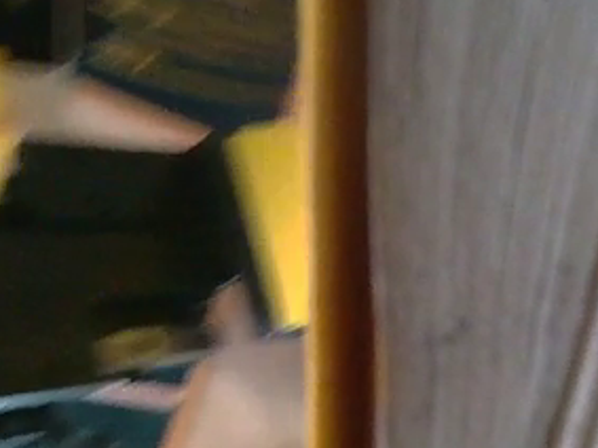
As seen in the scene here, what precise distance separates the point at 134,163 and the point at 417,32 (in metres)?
0.21

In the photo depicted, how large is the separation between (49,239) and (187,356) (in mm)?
49

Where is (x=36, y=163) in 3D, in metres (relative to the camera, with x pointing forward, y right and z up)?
(0.231, -0.067, 0.015)

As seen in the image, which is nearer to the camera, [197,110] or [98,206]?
[98,206]

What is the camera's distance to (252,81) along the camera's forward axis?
67.6 centimetres

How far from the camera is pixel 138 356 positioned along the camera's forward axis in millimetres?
232

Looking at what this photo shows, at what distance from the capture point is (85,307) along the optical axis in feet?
0.73

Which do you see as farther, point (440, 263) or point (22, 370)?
point (22, 370)

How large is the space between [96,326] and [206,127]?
0.45 meters

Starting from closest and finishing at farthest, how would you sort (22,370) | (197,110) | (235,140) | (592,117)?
(592,117) < (22,370) < (235,140) < (197,110)

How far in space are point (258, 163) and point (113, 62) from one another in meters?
0.44

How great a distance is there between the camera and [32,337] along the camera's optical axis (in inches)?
8.32

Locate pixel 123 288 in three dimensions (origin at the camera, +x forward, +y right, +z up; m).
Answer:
(0.233, -0.047, -0.018)

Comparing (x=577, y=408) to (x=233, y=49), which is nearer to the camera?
(x=577, y=408)

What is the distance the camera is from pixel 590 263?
0.05m

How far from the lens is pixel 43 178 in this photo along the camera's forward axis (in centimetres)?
23.1

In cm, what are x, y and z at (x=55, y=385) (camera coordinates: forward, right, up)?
(20.9, -5.9, -4.0)

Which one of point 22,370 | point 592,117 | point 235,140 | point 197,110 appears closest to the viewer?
point 592,117

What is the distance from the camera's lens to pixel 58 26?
24.9 cm

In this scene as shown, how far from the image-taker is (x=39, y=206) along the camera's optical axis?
0.743 feet

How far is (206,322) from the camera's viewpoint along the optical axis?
25.4cm

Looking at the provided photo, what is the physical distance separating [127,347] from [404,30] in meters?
0.20
